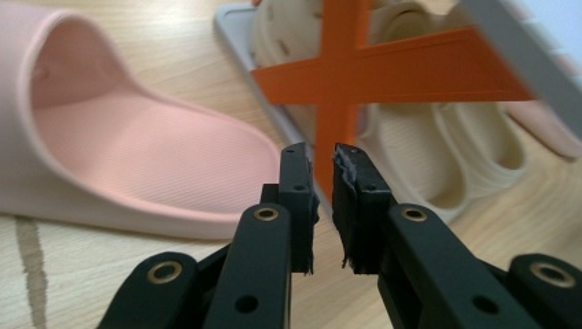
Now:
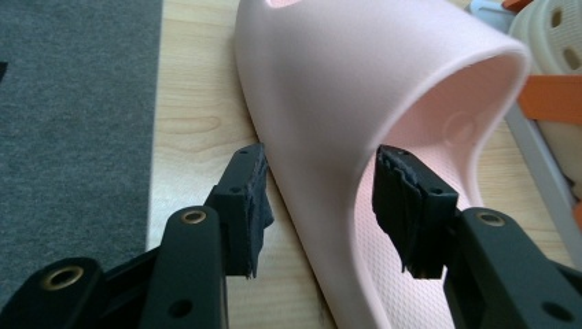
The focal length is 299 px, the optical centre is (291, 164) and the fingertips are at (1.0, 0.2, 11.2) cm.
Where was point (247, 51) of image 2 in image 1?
out of view
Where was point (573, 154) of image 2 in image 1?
[308, 126]
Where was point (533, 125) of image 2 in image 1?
[278, 108]
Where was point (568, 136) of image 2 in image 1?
[302, 114]
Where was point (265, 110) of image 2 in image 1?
out of view
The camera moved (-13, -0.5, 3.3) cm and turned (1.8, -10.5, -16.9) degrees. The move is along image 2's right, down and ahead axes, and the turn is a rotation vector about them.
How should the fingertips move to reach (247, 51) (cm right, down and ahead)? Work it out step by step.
Same point in image 1: out of view, so can't triangulate
Depth by eye: about 13.9 cm
Right of the camera = (x - centre x) * depth / focal length = (247 - 291) * 13.9 / 299 = -2.0 cm
Down from the camera = (y - centre y) * depth / focal length = (51 - 164) * 13.9 / 299 = -5.3 cm
From the fingertips = (right, down, depth) - fingertips = (-2.0, -5.3, 13.9) - (1.0, 0.2, 11.2) = (-3.0, -5.5, 2.7) cm
If I closed now, would that point be between the fingertips? no
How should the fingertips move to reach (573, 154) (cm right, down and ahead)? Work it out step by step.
Same point in image 1: (308, 126)
Lens distortion: small
With the camera's turn undone = (308, 126) rotated by (-1.8, 10.5, 16.9) degrees = (373, 149)
Parallax in x = 373 - 573 = -200 px
Pixels from centre = 373 - 291 = 82 px
Depth = (focal length * move right - pixels from centre * move ahead) / parallax = (299 * (-13) - 82 * 3.3) / (-200) = (-3887 - 270.6) / (-200) = -4157.6 / (-200) = 20.8 cm
Right of the camera: about 19.8 cm
Down from the camera: about -0.7 cm
From the fingertips = (right, down, depth) - fingertips = (19.8, -0.7, 20.8) - (1.0, 0.2, 11.2) = (18.8, -0.9, 9.6) cm
If I closed now, would that point be between the fingertips? no
